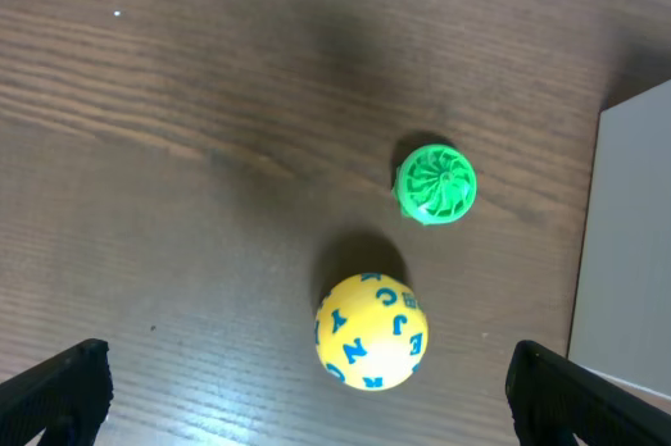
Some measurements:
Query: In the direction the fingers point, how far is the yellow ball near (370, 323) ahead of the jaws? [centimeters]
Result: 10.1 cm
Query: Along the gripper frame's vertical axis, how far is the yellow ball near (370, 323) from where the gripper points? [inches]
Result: down by 2.9 in
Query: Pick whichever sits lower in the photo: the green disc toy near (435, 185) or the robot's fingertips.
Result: the robot's fingertips
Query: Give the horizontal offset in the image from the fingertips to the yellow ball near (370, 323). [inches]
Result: right by 1.4 in
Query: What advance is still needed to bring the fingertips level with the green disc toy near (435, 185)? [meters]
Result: 0.176 m
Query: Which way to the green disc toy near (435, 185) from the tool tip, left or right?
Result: right
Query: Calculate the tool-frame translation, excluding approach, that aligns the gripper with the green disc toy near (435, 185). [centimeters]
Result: right by 8.4 cm, down by 2.7 cm
